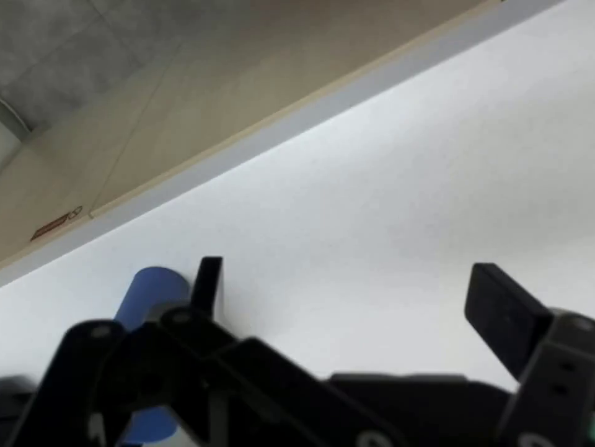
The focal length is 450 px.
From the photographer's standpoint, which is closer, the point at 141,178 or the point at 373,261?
the point at 373,261

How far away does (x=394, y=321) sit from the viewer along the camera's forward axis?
52.0 cm

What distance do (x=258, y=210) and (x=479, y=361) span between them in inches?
13.71

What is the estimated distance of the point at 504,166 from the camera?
38.5 cm

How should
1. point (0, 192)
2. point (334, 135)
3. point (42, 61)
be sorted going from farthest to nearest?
point (42, 61)
point (0, 192)
point (334, 135)

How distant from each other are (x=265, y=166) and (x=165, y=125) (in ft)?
0.993

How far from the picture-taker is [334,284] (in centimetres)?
47.7

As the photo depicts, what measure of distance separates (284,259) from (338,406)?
37.7 centimetres

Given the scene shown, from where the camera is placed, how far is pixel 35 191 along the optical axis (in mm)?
761

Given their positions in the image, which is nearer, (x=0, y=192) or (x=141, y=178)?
(x=141, y=178)

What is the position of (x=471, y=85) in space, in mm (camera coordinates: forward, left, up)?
(341, -125, 99)

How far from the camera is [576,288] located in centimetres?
48.3

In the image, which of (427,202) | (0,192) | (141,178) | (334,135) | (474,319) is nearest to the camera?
(474,319)

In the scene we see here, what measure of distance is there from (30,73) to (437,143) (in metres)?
1.261

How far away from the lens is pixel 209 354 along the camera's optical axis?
9.4 cm

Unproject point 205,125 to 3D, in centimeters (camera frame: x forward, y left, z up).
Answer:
(53.5, 11.0, 11.7)

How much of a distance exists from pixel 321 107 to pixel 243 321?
26.6cm

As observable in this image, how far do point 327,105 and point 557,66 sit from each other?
0.161 metres

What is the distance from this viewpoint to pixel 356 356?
0.565m

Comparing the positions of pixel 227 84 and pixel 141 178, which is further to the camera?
pixel 227 84

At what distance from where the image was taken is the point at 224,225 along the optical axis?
42.3 cm

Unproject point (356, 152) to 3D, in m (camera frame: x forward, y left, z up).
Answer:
(0.375, -0.048, 0.058)

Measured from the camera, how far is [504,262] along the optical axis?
457mm
